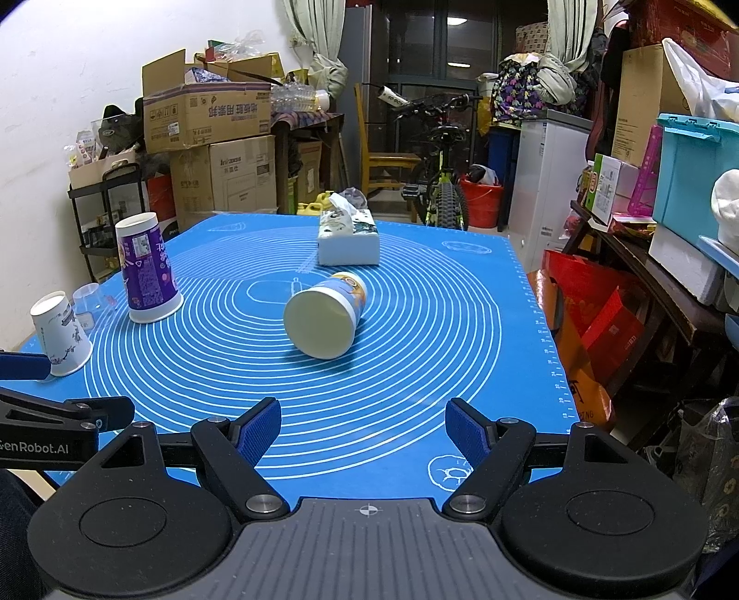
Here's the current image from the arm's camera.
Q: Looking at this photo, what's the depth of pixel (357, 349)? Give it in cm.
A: 34.1 cm
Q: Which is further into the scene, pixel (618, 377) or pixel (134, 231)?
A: pixel (618, 377)
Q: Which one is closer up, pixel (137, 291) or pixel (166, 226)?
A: pixel (137, 291)
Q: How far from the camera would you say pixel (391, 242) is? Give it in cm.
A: 59.1 cm
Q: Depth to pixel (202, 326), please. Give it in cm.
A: 36.5 cm
